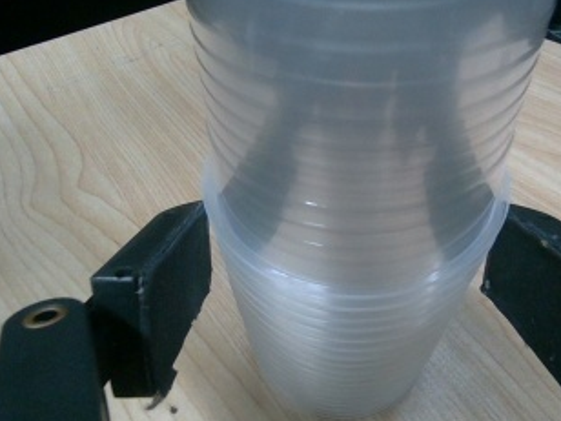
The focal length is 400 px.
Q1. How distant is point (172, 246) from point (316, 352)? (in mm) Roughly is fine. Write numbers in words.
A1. forty-five millimetres

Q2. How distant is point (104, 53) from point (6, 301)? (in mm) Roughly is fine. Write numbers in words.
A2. two hundred twenty-seven millimetres

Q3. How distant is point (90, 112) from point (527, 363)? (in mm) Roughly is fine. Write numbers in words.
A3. two hundred eighty-nine millimetres

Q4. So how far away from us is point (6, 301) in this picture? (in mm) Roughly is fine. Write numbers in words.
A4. one hundred eighty-two millimetres

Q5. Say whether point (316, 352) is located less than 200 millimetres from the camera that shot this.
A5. yes

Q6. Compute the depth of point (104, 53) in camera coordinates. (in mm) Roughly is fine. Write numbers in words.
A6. three hundred thirty-two millimetres

